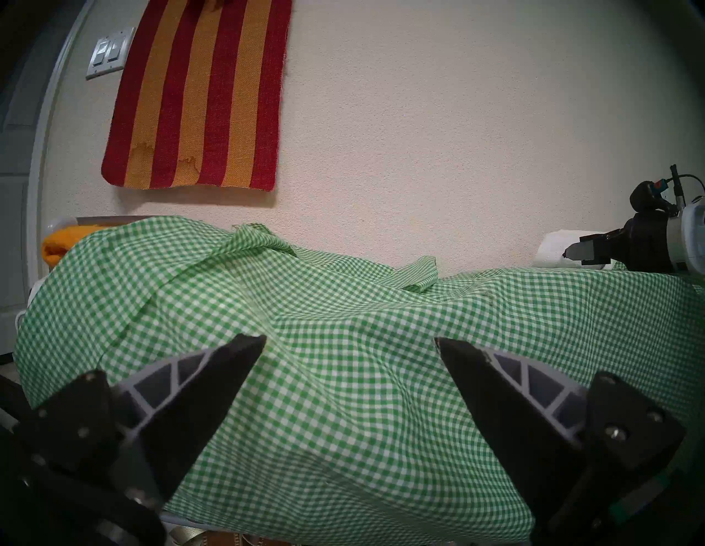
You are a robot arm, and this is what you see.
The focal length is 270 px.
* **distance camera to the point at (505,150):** 52.6 cm
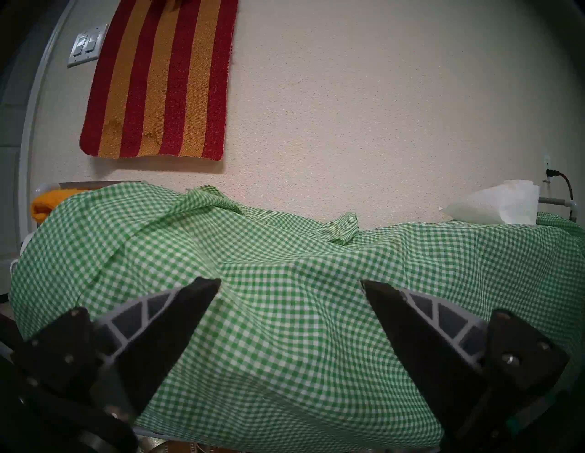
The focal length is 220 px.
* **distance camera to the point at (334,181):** 52.8 cm
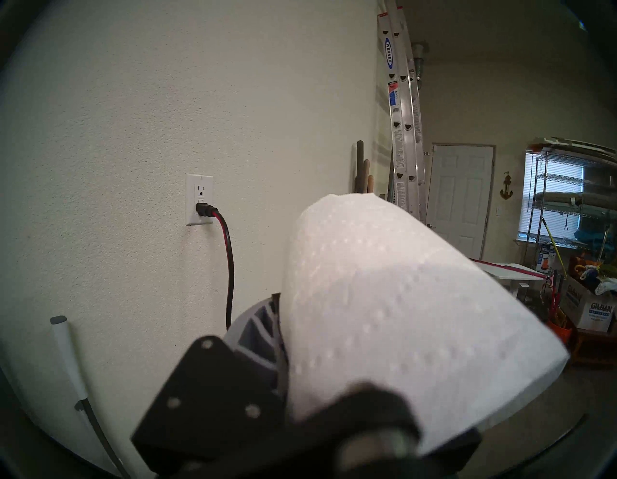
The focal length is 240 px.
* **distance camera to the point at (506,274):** 157.9 cm
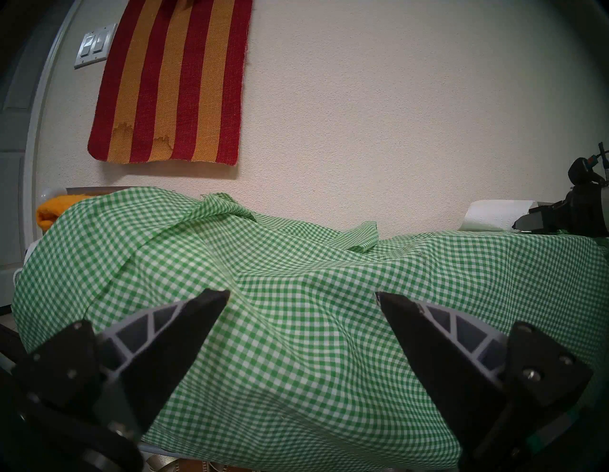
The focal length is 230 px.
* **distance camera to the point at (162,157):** 46.1 cm
